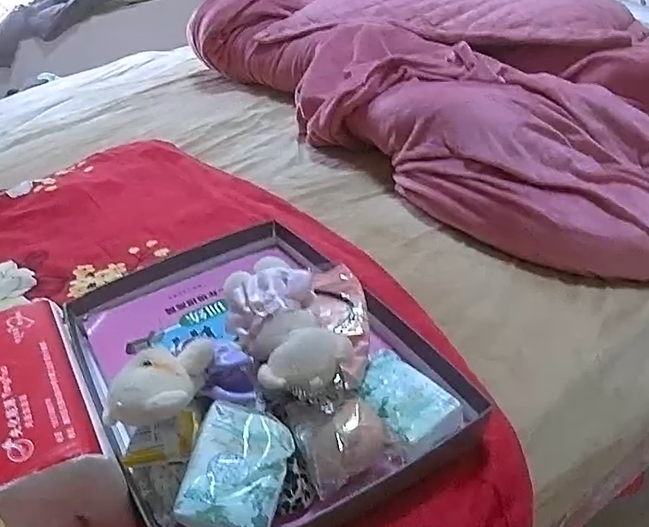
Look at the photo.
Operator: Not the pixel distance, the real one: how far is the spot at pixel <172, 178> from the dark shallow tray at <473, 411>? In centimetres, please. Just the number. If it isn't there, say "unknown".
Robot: 53.8
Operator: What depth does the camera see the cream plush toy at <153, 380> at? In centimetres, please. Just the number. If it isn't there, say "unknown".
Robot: 26.7
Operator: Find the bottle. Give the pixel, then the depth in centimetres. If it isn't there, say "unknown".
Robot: unknown
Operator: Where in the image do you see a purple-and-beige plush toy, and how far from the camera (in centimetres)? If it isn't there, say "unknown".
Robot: <281, 317>, 32.8 cm
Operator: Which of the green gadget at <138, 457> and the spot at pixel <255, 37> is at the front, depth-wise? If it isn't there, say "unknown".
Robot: unknown
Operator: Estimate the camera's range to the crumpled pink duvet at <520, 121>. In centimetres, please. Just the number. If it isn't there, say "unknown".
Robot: 54.3
